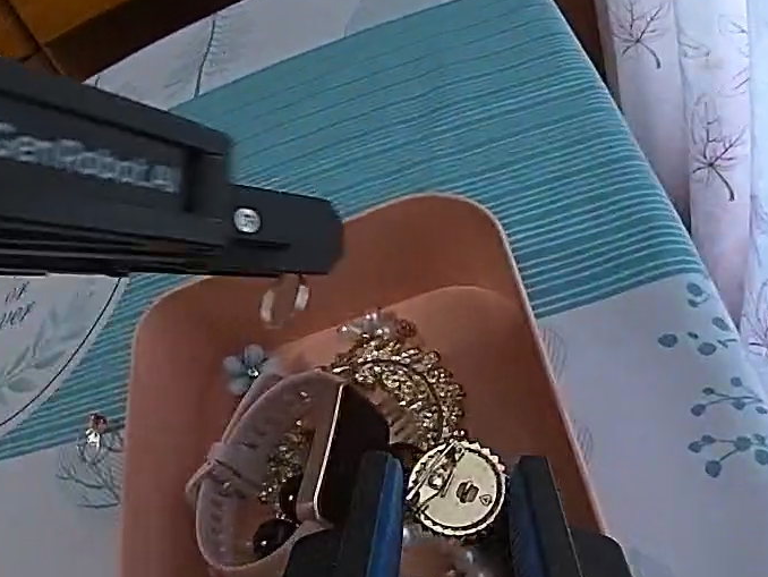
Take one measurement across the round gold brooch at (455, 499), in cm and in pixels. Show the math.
True size ~ 1.8 cm
Opposite edges: (454, 536), (459, 440)
Size in pixels = sqrt((459 - 454)**2 + (536 - 440)**2) = 96 px
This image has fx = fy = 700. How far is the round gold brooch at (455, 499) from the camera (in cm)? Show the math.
Distance = focal length * true size / size in pixels = 700 * 1.8 / 96 = 13.1 cm
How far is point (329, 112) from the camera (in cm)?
34.3
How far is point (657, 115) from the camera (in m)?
0.719
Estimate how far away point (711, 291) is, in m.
0.221
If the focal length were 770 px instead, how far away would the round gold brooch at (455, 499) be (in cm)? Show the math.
Distance = focal length * true size / size in pixels = 770 * 1.8 / 96 = 14.4 cm
